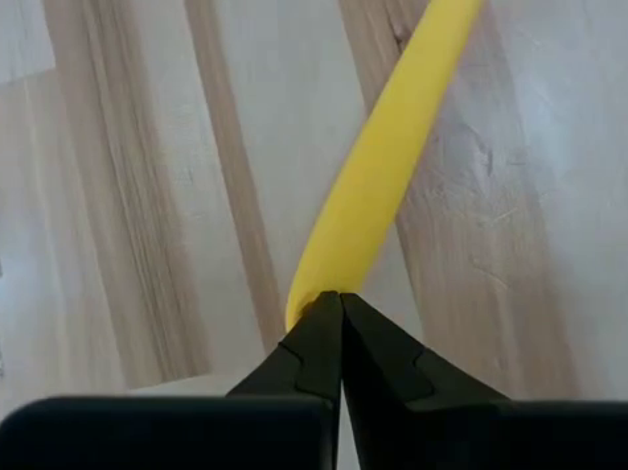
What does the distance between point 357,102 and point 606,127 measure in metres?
0.06

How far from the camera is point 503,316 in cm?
11.3

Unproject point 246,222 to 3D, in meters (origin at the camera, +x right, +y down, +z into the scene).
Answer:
(-0.019, -0.003, 0.119)

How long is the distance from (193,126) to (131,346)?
0.07 m

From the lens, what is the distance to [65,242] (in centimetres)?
12.4

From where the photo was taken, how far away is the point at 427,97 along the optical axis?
0.377 feet

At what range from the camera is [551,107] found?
0.369 feet

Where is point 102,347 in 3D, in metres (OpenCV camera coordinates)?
(-0.061, 0.033, 0.122)

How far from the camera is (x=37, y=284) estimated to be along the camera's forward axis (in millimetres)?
124

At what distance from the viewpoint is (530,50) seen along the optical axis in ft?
0.37

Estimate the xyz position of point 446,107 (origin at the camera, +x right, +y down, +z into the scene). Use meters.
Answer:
(0.035, -0.034, 0.115)

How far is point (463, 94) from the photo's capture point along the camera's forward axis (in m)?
0.11

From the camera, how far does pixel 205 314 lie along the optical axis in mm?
120

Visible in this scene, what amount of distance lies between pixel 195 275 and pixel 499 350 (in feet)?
0.28

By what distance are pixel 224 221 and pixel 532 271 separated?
0.08 metres

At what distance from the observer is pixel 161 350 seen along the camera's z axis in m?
0.12

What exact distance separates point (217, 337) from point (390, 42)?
93mm

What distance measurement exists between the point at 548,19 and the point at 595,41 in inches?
0.52
